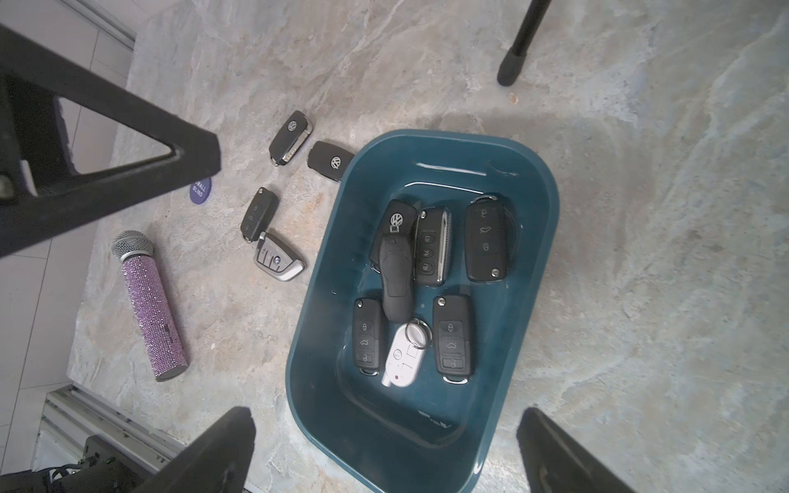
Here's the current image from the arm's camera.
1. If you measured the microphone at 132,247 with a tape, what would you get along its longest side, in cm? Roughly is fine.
Somewhere around 24 cm.
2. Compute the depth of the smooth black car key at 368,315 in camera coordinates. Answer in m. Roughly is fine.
About 0.27 m.
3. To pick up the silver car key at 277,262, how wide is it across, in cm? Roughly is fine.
Around 4 cm across.
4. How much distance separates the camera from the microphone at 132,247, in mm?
I'd estimate 445 mm.
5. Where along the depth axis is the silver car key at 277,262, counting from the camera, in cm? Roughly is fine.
Its depth is about 34 cm.
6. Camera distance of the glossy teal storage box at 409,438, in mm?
Roughly 247 mm from the viewpoint.
